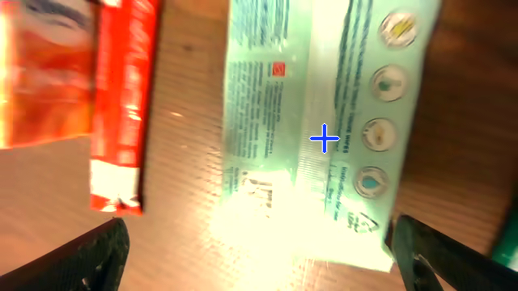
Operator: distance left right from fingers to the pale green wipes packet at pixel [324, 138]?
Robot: 0.03 m to the right
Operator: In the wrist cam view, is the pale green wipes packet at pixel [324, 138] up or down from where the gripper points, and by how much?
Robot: 0.03 m up
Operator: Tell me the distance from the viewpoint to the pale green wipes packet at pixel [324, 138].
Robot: 0.10 m
